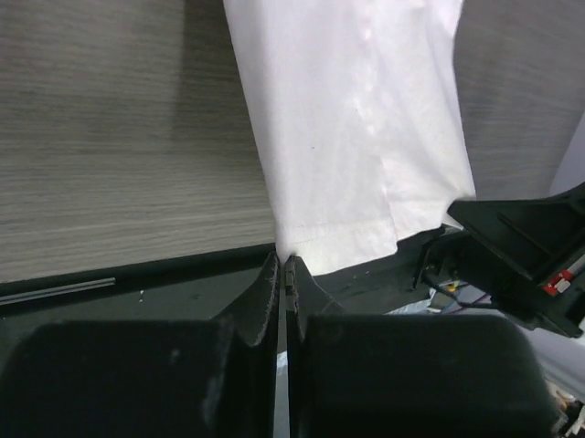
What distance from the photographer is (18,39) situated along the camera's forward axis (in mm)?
158

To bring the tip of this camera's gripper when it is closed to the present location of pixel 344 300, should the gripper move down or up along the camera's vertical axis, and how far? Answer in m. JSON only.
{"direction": "down", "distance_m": 0.066}

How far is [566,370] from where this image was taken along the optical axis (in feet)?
2.127

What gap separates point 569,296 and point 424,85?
0.291 m

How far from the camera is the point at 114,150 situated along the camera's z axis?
198 millimetres

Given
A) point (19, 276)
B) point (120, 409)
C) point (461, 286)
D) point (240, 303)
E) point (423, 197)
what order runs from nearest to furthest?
point (120, 409) < point (240, 303) < point (19, 276) < point (423, 197) < point (461, 286)

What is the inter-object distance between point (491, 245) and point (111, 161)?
28.1cm

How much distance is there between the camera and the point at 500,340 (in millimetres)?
33

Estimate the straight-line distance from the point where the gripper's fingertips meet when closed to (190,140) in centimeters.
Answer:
11.5

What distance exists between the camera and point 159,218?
0.750ft

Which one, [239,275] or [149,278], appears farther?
[239,275]

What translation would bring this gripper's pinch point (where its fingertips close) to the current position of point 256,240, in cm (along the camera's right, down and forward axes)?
(-2.6, -0.3, 13.2)

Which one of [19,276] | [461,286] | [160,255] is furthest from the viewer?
[461,286]

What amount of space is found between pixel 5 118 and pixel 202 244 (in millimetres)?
130

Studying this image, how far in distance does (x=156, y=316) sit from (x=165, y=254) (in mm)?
49

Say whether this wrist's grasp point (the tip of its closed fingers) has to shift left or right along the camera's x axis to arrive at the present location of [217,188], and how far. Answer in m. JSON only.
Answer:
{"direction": "left", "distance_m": 0.048}

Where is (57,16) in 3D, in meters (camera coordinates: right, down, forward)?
(-0.108, -0.093, 0.162)

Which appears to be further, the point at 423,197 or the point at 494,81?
the point at 494,81

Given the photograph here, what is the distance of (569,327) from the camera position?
37.2cm

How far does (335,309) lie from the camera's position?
9.0cm

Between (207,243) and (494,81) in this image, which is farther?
(494,81)

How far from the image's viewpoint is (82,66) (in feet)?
0.572

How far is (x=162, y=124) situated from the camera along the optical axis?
20.7 centimetres

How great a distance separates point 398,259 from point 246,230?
8.31 inches

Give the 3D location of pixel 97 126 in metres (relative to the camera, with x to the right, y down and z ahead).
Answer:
(-0.104, -0.050, 0.188)

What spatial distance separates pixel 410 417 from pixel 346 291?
0.354m

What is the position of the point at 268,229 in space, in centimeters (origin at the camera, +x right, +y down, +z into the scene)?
(-2.0, 0.7, 28.4)
